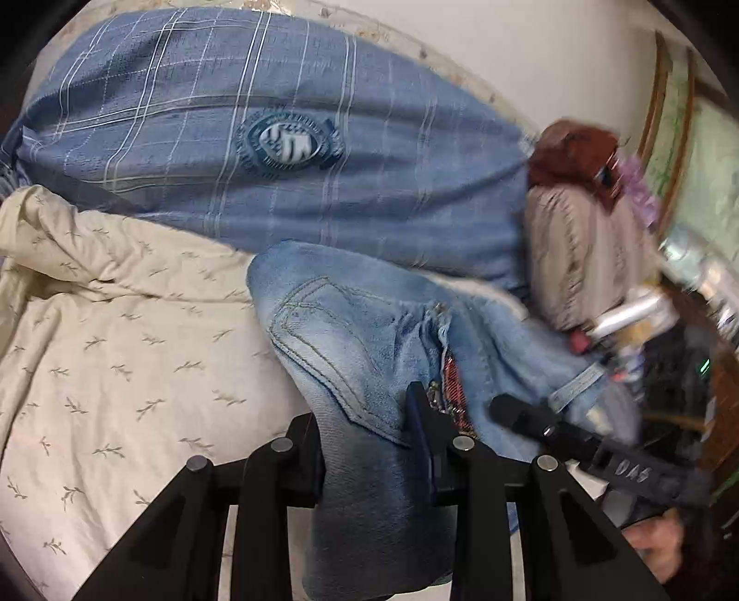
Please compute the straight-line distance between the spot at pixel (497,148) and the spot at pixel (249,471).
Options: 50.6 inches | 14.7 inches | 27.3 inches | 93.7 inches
27.3 inches
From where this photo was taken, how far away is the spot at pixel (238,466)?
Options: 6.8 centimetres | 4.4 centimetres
6.8 centimetres
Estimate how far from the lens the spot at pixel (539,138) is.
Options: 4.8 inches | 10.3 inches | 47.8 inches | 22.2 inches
22.2 inches
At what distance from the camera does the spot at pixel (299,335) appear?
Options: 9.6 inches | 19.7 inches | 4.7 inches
4.7 inches
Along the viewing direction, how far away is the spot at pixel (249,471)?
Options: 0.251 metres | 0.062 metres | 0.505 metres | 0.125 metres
0.062 metres
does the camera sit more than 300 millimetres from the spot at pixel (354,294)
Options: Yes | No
No
